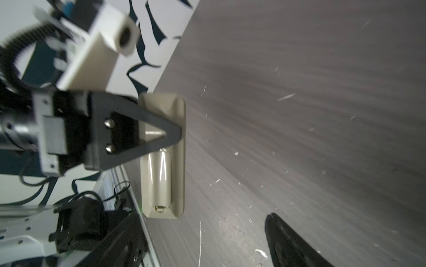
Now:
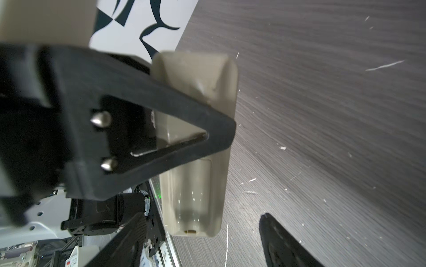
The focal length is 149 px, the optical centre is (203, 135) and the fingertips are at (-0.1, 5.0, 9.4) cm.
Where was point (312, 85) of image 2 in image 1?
[251, 109]
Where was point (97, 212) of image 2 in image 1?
[83, 223]
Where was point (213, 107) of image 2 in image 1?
[169, 119]
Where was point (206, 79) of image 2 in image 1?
[165, 106]
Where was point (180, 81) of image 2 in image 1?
[152, 107]
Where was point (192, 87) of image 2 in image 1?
[158, 110]
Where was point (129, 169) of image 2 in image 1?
[121, 152]
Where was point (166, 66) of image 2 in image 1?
[145, 100]
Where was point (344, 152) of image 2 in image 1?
[270, 151]
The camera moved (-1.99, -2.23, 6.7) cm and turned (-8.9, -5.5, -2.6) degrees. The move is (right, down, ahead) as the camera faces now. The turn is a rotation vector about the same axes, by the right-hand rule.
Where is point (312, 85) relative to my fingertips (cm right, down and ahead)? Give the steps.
Match in image 1: (251, 109)
Lens distortion: small
Corrected for the turn = (251, 109) rotated by (8.9, 5.5, 2.6) degrees = (271, 86)
Shift in x = 271 - 312 = -41 px
Pixels from centre = 271 - 203 = 68 px
Depth = (focal length * move right - pixels from centre * move ahead) / shift = (149 * (-1.99) - 68 * 6.7) / (-41) = (-296.51 - 455.6) / (-41) = -752.11 / (-41) = 18.3 cm
Right of the camera: about 13.4 cm
Down from the camera: about -5.7 cm
From the fingertips = (right, down, depth) - fingertips = (13.4, -5.7, 18.3) - (-0.1, 5.0, 9.4) = (13.5, -10.7, 8.9) cm
Between the fingers? no
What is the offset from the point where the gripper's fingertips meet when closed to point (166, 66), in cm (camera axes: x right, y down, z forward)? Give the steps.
Match in image 1: (145, 100)
Lens distortion: small
Corrected for the turn = (145, 100) rotated by (8.9, 5.5, 2.6) degrees = (161, 74)
Shift in y = 74 - 66 = 8 px, too small to triangulate
Estimated depth: about 7.7 cm
Right of the camera: about -1.9 cm
Down from the camera: about -3.3 cm
From the fingertips = (right, down, depth) - fingertips = (-1.9, -3.3, 7.7) - (-0.1, 5.0, 9.4) = (-1.8, -8.3, -1.7) cm
Between the fingers? no
